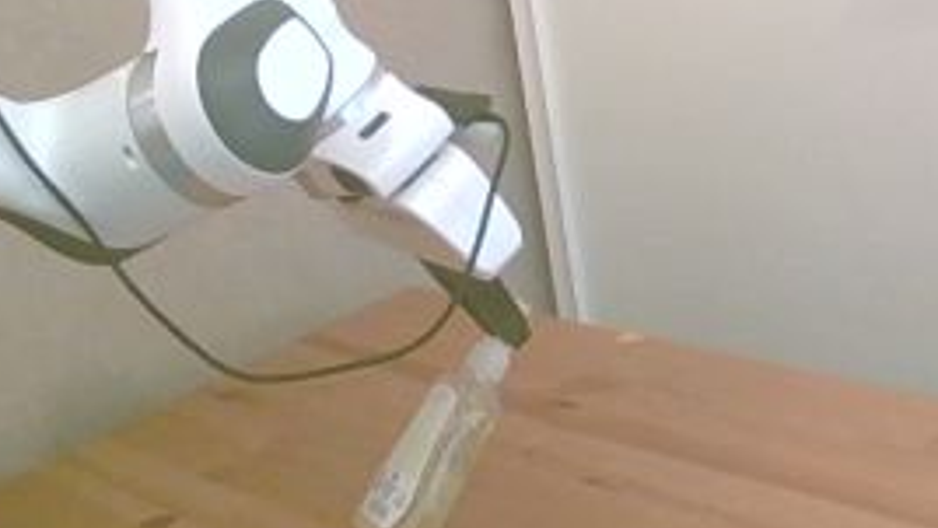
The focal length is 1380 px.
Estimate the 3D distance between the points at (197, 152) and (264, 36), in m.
0.070
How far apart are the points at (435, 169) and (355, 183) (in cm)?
4.8
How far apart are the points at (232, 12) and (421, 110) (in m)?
0.126
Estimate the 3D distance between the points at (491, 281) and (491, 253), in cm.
9.8
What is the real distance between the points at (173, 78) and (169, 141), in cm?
3.3
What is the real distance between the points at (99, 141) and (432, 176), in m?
0.183
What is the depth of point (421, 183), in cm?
80.3
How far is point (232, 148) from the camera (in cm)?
71.2
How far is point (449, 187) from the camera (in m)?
0.804
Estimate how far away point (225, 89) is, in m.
0.708
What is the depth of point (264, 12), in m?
0.750
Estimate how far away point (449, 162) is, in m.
0.810
